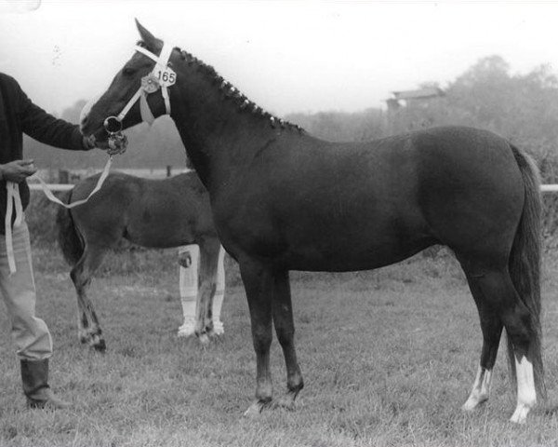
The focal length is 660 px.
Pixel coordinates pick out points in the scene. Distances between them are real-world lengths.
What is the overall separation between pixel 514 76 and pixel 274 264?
24.1 ft

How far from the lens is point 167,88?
425cm

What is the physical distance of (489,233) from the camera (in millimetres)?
3756

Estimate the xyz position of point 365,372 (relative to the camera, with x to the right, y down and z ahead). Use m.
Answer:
(0.69, 1.19, 5.24)

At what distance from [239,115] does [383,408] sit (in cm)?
212

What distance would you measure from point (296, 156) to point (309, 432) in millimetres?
1669

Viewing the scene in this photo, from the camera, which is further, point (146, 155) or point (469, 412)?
point (146, 155)

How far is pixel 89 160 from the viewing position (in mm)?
10109

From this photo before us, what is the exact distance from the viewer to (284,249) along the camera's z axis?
4137mm

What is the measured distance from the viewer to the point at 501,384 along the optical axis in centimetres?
475

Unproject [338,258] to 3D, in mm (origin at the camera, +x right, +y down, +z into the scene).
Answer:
(368, 217, 4094)

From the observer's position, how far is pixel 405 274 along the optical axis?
33.4 feet

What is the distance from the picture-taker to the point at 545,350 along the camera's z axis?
18.9 feet

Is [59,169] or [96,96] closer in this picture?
[96,96]

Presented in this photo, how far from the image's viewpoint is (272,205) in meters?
4.08

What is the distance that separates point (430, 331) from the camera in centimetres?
680

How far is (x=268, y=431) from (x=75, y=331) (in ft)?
13.6

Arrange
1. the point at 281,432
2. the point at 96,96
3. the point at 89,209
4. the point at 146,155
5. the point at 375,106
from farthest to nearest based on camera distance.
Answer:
the point at 375,106, the point at 146,155, the point at 89,209, the point at 96,96, the point at 281,432

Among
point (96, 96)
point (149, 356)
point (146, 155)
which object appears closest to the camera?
point (96, 96)

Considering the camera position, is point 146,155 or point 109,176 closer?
point 109,176

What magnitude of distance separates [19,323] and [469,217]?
9.62ft

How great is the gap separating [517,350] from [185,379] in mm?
2525

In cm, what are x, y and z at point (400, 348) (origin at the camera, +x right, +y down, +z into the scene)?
(113, 116, 610)
